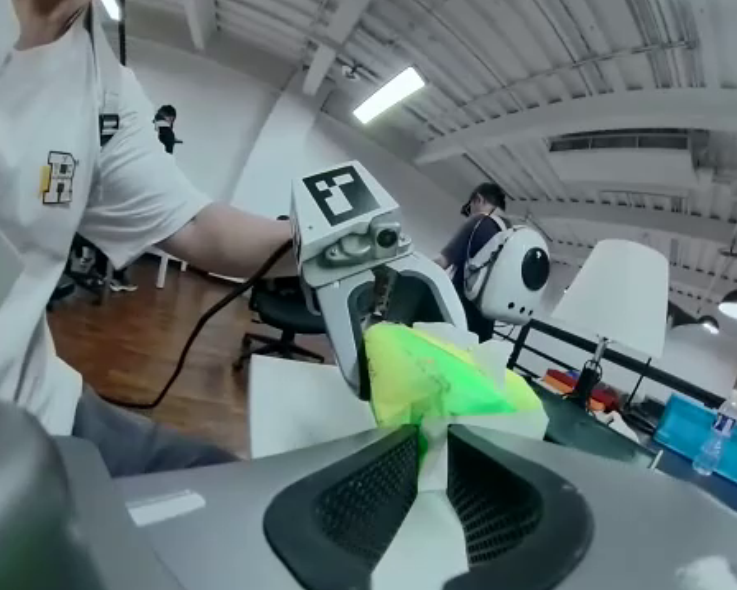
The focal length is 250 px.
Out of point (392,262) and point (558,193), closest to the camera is point (392,262).
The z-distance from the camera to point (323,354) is 208cm.
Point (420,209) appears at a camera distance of 391cm.
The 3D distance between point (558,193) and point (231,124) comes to 471cm.
